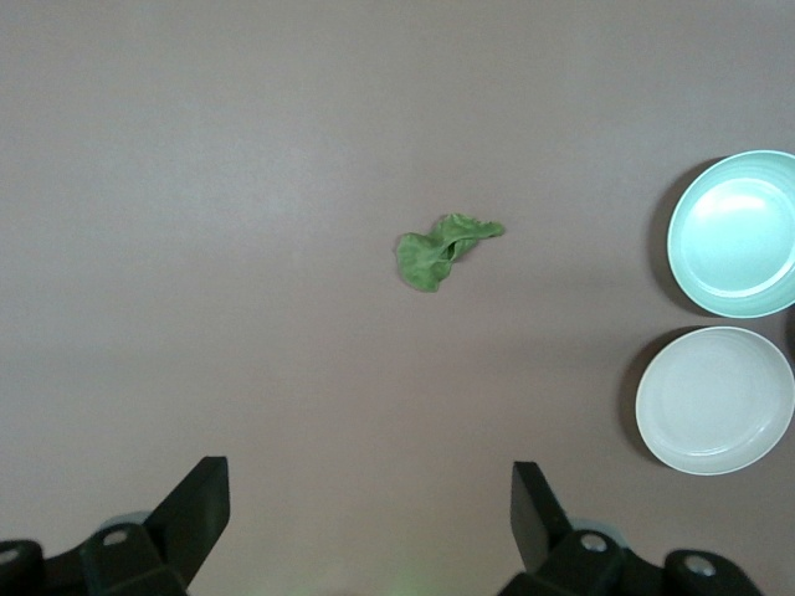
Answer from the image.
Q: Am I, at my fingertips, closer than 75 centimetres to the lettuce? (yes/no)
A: yes
